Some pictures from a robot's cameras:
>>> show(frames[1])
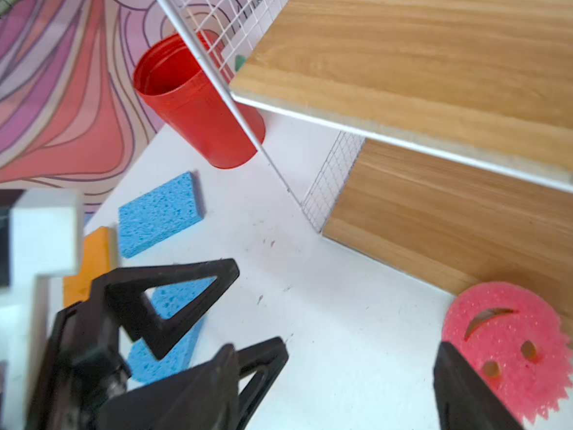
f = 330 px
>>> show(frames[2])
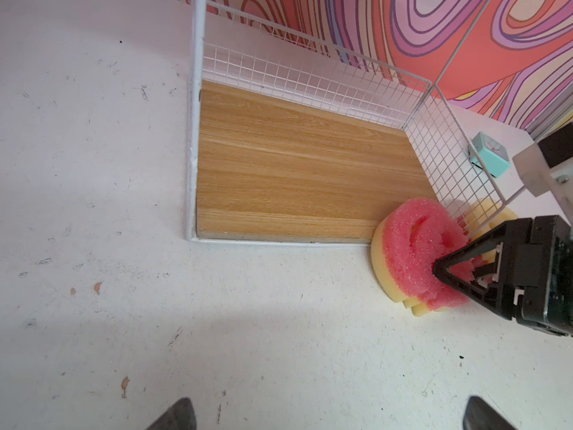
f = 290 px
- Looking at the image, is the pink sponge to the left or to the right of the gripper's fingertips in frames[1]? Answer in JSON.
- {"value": "right"}
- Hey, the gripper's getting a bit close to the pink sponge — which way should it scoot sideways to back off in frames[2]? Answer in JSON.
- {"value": "left"}
